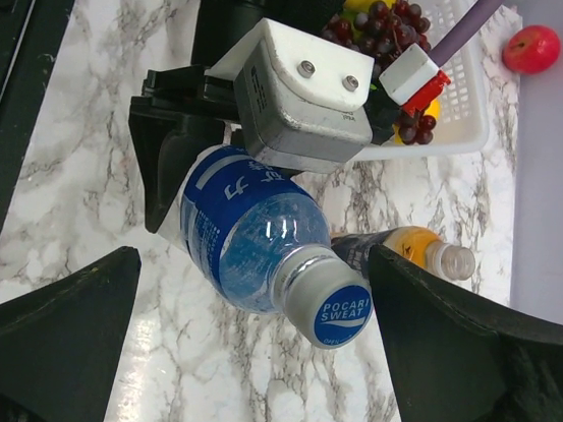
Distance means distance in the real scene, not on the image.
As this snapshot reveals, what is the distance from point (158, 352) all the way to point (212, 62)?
0.323 meters

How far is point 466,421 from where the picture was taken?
7.7cm

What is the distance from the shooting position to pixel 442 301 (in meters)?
0.091

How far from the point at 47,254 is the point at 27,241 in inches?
0.85

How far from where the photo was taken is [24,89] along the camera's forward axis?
1.276 ft

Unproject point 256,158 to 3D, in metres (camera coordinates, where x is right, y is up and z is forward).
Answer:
(-0.009, 0.018, 0.139)

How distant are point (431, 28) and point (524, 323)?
0.573m

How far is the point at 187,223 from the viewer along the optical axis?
20.1 cm

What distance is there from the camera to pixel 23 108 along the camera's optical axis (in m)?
0.387

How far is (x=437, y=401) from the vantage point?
9.1 cm

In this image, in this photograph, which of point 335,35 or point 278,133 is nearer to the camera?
point 278,133

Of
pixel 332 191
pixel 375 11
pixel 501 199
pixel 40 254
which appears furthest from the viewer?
pixel 501 199

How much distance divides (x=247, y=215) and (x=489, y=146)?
63.0cm

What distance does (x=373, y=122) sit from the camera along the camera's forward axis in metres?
0.153

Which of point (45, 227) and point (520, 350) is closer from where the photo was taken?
point (520, 350)

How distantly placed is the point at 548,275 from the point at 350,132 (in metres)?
0.626

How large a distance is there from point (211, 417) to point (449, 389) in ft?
1.342

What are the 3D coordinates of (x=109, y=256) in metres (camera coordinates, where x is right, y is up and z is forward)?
(-0.057, -0.015, 0.131)

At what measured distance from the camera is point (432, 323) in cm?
9.2

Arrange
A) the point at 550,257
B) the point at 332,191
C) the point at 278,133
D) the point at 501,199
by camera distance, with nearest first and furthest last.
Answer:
1. the point at 278,133
2. the point at 332,191
3. the point at 550,257
4. the point at 501,199

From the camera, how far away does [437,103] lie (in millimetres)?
529

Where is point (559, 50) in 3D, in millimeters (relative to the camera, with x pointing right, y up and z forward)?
(462, 267, 669)

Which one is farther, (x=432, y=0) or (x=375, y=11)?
(x=432, y=0)
